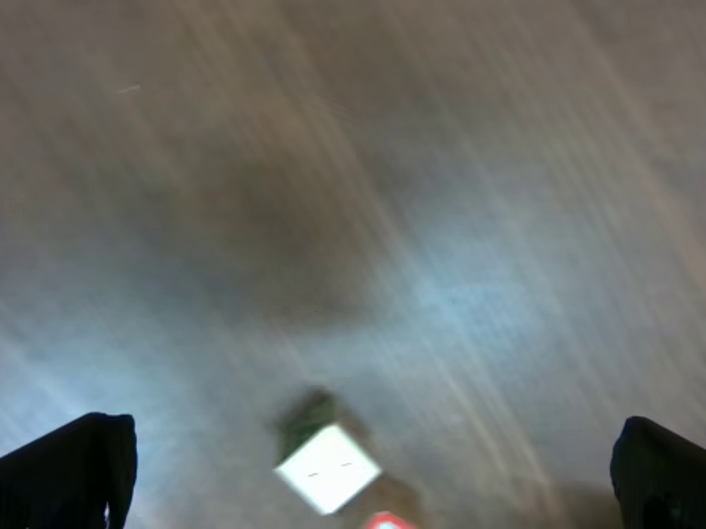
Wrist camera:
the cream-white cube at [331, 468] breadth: 0.031 m
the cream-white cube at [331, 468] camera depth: 0.198 m
